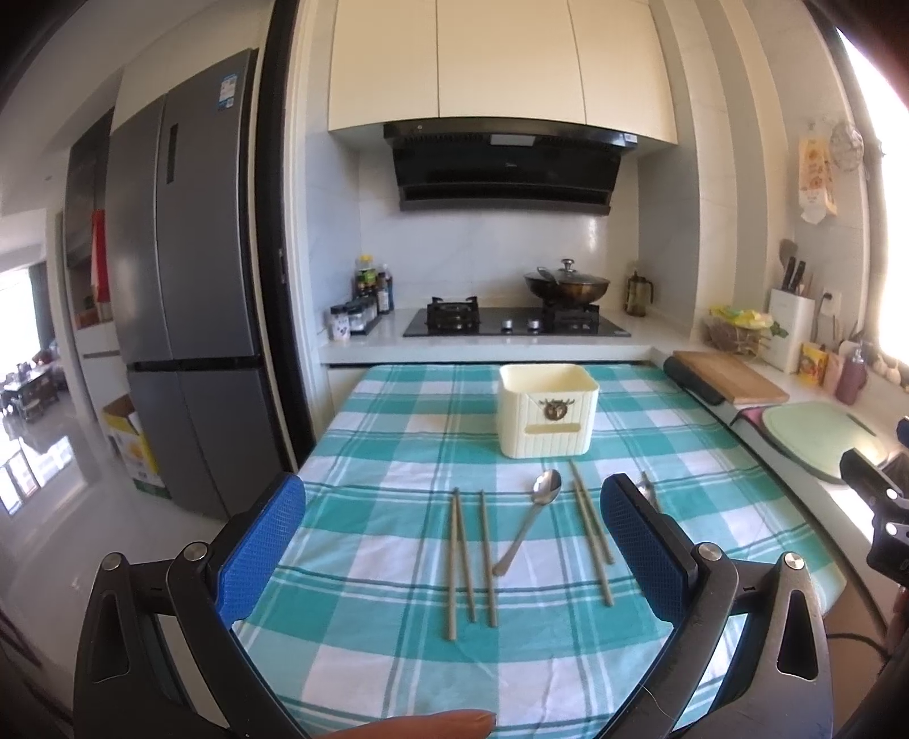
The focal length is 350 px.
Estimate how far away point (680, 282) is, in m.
1.080
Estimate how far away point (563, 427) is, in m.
0.556
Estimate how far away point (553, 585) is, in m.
0.339
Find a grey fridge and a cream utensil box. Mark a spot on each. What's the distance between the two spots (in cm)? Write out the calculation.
Grey fridge: at (178, 224), depth ~ 81.5 cm
Cream utensil box: at (547, 403), depth ~ 53.9 cm
Gap across the image ~ 118.8 cm
Depth gap = 81.5 - 53.9 = 27.6 cm
Total distance = sqrt(gap across the image**2 + depth gap**2) = sqrt(118.8**2 + 27.6**2) = 122.0 cm
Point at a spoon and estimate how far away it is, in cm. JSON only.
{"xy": [547, 486], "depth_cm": 48.5}
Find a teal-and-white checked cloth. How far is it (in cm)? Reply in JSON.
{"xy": [345, 630], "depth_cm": 28.4}
